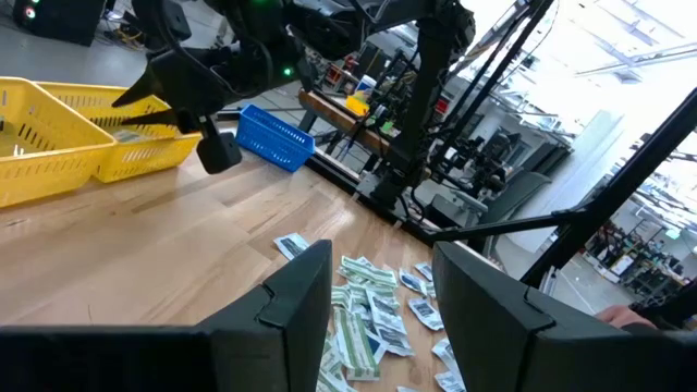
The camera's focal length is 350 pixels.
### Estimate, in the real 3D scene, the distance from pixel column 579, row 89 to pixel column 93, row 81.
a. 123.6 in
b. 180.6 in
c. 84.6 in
b

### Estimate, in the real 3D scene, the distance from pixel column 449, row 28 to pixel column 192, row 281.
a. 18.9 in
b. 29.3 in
a

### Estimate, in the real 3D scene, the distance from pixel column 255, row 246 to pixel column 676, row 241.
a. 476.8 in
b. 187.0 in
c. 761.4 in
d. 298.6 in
b

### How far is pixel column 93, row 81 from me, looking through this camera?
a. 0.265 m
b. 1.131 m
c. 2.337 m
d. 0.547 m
c

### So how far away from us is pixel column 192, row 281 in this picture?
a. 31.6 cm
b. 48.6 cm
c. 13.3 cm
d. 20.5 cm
a

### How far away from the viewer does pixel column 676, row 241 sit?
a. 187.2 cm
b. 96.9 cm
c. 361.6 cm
c

